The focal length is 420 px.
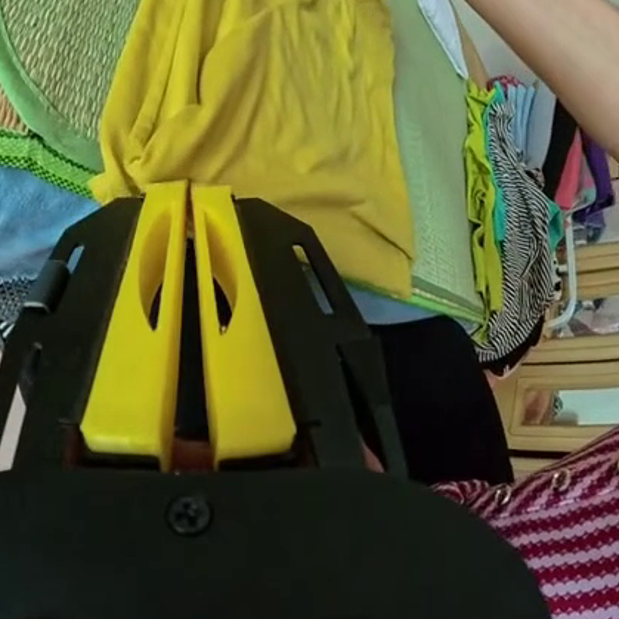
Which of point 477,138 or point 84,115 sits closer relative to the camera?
point 84,115

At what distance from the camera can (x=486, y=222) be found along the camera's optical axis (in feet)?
3.606

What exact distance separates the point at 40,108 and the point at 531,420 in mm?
2400

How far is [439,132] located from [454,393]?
0.562m

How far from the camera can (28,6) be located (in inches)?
6.08

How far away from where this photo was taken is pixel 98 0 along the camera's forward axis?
193 mm

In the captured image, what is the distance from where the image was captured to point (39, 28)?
16.2 centimetres

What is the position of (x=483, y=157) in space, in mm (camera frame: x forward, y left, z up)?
(1129, -526, 404)

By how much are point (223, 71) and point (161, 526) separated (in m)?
0.301

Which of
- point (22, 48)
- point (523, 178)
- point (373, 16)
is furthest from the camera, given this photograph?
point (523, 178)

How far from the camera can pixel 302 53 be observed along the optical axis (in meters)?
0.384

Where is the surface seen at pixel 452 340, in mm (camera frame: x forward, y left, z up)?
(733, -251, -61)

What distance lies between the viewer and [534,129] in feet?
5.269

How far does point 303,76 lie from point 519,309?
1.101 metres

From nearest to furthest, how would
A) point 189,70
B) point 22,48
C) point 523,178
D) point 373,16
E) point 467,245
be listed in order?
point 22,48 < point 189,70 < point 373,16 < point 467,245 < point 523,178

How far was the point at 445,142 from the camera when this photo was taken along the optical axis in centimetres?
89.7

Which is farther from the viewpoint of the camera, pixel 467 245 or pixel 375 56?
pixel 467 245

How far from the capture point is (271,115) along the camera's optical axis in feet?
1.079

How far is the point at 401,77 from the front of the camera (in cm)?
68.2

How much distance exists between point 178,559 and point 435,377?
2.082ft

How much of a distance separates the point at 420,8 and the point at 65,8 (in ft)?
3.461

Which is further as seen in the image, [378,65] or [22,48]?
[378,65]

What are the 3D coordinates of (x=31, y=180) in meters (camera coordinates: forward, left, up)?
(0.184, 0.151, 0.066)
